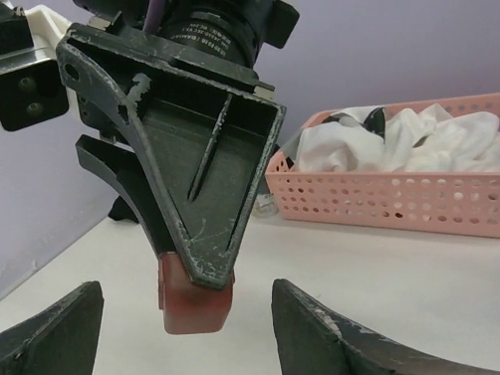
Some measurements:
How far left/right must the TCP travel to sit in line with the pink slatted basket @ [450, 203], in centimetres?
28.3 cm to the right.
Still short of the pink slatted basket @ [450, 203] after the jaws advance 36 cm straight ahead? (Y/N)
N.
